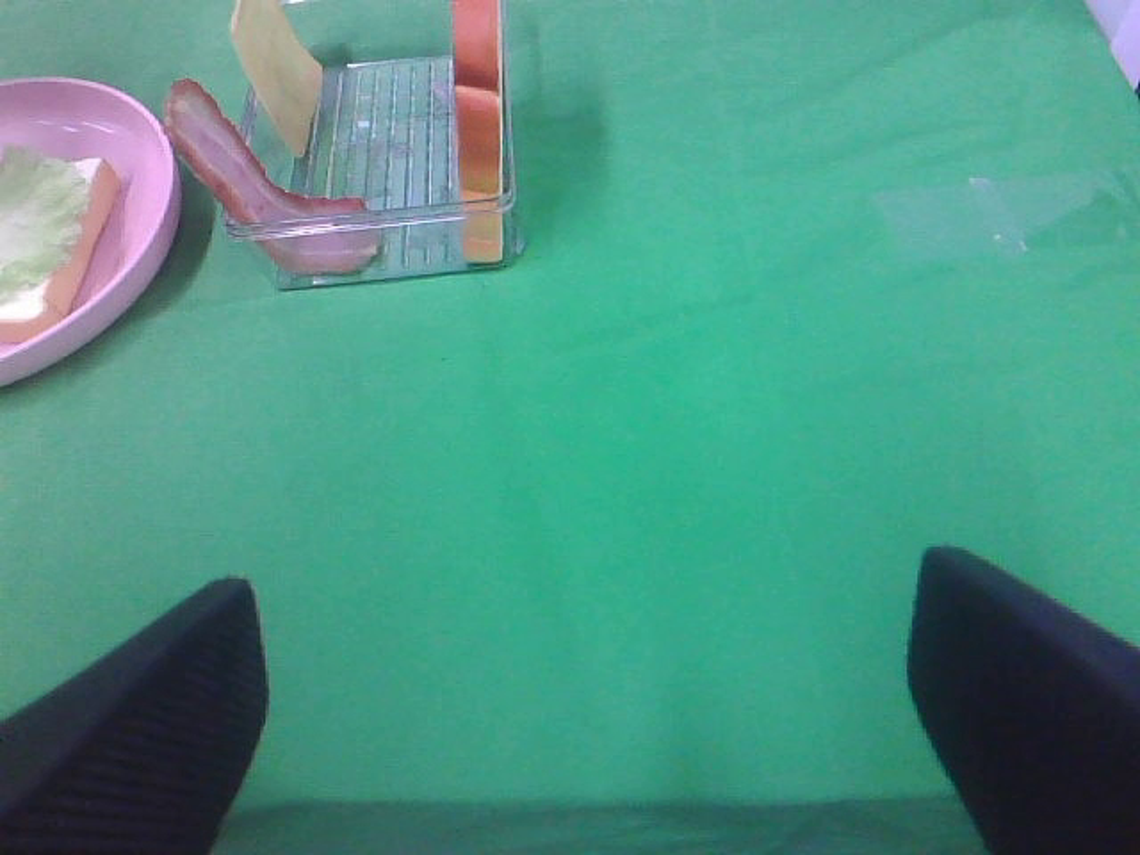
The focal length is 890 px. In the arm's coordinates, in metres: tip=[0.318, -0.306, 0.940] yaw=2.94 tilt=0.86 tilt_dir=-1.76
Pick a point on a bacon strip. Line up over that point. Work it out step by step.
Bacon strip: at (207, 141)
Going straight down, the gripper lands at: (563, 777)
Error right in the image ~ -0.154 m
Error up in the image ~ 0.252 m
Image right, in the arm's axes = (cos(yaw), sin(yaw)) = (cos(2.94), sin(2.94)) = (-0.980, 0.200)
Image up, in the arm's axes = (-sin(yaw), cos(yaw)) = (-0.200, -0.980)
Move = error right * image right + error up * image up = -0.154 * (-0.980, 0.200) + 0.252 * (-0.200, -0.980) = (0.101, -0.278) m
Target = tip + move = (0.318, -0.306) + (0.101, -0.278) = (0.419, -0.584) m
Distance to move = sqrt(0.101**2 + (-0.278)**2) = 0.296 m
Lined up before the move (within 0.02 m)? 0.296 >= 0.02, so no
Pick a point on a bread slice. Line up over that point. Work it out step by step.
Bread slice: at (29, 310)
Going straight down, the gripper lands at: (563, 777)
Error right in the image ~ -0.242 m
Error up in the image ~ 0.199 m
Image right, in the arm's axes = (cos(yaw), sin(yaw)) = (cos(2.94), sin(2.94)) = (-0.980, 0.200)
Image up, in the arm's axes = (-sin(yaw), cos(yaw)) = (-0.200, -0.980)
Move = error right * image right + error up * image up = -0.242 * (-0.980, 0.200) + 0.199 * (-0.200, -0.980) = (0.197, -0.243) m
Target = tip + move = (0.318, -0.306) + (0.197, -0.243) = (0.515, -0.549) m
Distance to move = sqrt(0.197**2 + (-0.243)**2) = 0.313 m
Lined up before the move (within 0.02 m)? 0.313 >= 0.02, so no
